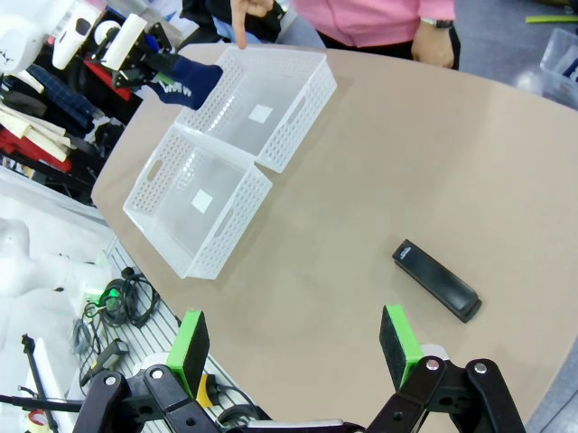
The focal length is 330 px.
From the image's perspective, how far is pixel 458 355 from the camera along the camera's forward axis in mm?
323

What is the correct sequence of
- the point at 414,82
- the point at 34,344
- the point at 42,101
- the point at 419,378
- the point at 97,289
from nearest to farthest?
the point at 419,378, the point at 414,82, the point at 97,289, the point at 34,344, the point at 42,101

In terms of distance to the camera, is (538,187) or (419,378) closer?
(419,378)

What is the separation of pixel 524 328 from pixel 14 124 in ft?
7.091

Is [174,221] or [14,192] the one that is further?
[14,192]

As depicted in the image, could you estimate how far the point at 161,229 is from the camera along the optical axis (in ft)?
2.097

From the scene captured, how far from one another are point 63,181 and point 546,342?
2.670m

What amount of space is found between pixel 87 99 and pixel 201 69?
1.656 m

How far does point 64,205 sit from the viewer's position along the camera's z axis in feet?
6.263

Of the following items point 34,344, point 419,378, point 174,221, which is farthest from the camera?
point 34,344

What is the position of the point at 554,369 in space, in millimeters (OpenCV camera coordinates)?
(299, 166, 255)

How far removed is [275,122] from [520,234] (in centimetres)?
45.5

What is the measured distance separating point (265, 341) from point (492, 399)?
0.416 m

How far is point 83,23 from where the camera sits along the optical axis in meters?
0.316

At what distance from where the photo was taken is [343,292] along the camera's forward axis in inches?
16.72

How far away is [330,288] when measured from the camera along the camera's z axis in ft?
1.430

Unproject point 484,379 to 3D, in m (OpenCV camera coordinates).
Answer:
(0.060, 0.048, 0.080)

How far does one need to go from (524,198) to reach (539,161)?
6.0 centimetres

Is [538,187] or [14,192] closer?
[538,187]

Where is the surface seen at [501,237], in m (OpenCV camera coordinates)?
(0.257, 0.018, 0.340)

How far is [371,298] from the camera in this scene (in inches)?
15.84

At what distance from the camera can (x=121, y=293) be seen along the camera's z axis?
866 mm

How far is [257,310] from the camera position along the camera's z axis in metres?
0.483
